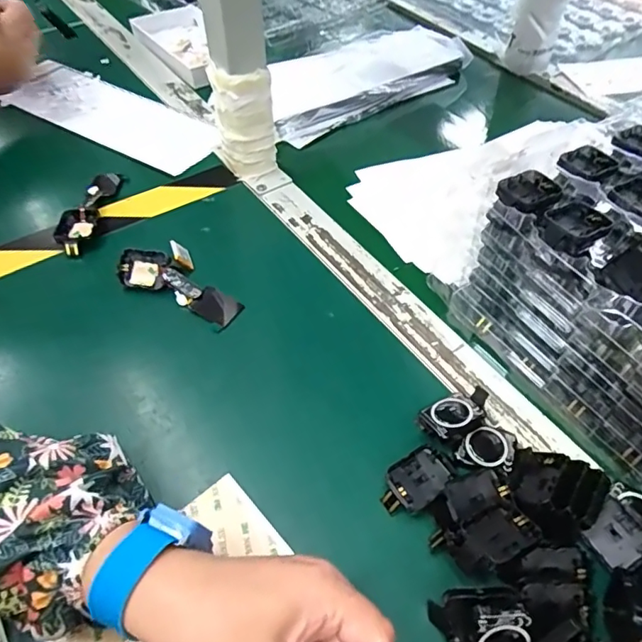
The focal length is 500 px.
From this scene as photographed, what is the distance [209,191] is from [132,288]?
144 millimetres

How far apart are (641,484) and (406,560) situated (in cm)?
16.4

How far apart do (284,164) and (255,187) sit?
0.08 meters

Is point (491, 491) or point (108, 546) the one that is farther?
point (491, 491)

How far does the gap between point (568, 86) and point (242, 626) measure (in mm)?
727

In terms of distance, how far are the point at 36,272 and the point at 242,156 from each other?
212 mm

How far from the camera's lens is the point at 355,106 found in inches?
24.04

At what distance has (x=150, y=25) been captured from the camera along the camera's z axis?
0.75m

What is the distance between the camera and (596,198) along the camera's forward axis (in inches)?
13.21

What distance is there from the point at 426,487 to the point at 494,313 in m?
0.15

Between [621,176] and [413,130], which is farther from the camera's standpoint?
[413,130]

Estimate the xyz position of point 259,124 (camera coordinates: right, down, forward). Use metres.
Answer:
(-0.056, -0.186, 0.484)

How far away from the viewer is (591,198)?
0.34 m

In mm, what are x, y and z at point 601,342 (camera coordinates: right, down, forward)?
(178, 14, 306)

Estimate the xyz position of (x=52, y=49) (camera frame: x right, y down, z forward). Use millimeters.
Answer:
(-360, -366, 712)

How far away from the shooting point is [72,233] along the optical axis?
0.46m

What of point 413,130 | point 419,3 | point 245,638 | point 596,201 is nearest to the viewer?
point 245,638

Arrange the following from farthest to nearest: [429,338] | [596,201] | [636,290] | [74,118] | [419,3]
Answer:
[419,3], [74,118], [429,338], [596,201], [636,290]

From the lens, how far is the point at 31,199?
58.1cm

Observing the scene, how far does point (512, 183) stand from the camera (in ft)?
1.15

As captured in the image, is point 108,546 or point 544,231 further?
point 544,231

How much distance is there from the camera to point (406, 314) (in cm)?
41.3

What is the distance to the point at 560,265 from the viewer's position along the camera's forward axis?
1.026 feet
